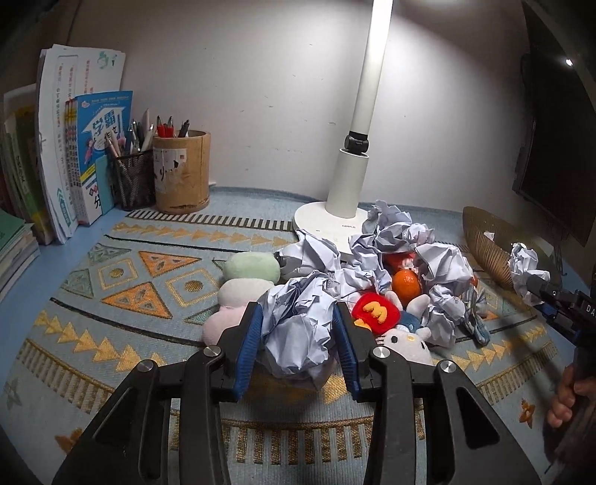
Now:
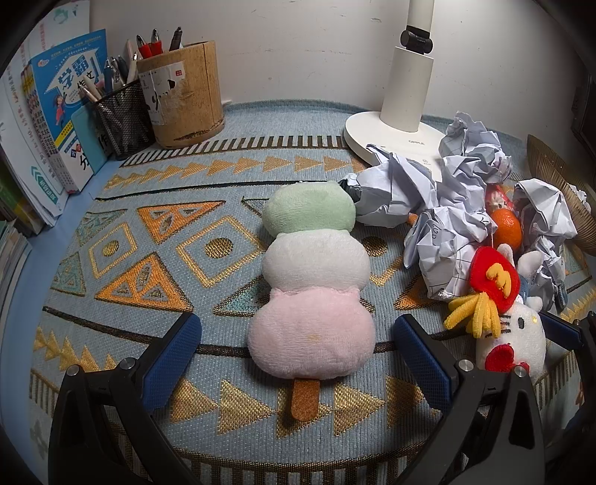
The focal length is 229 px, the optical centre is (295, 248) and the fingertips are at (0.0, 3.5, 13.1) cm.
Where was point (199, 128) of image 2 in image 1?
[189, 203]
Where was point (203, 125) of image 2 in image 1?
[193, 200]
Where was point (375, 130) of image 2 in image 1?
[317, 217]
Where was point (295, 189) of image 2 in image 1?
[244, 254]
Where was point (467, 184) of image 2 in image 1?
[364, 253]
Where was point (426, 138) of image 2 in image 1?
[359, 222]
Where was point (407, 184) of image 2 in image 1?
[313, 254]
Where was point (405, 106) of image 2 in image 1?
[343, 197]
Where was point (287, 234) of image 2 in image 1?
[234, 279]
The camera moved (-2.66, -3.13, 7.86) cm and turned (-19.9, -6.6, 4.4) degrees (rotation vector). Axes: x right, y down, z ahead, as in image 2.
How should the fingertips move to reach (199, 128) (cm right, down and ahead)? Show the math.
Match in image 1: (189, 203)
Lens distortion: too large to triangulate
Estimated depth ~ 21.9 cm
Right of the camera ~ -11.0 cm
Down from the camera ~ -13.7 cm
From the fingertips = (right, down, depth) - fingertips = (-11.0, -13.7, 21.9) - (0.0, 3.5, 13.1) = (-11.0, -17.2, 8.8) cm
Between the fingers? no
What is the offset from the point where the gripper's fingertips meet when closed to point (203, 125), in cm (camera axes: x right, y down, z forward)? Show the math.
Match in image 1: (193, 200)
Lens distortion: too large to triangulate
Estimated depth ~ 21.9 cm
Right of the camera ~ -10.5 cm
Down from the camera ~ -14.1 cm
From the fingertips = (right, down, depth) - fingertips = (-10.5, -14.1, 21.9) - (0.0, 3.5, 13.1) = (-10.5, -17.6, 8.8) cm
Between the fingers? no
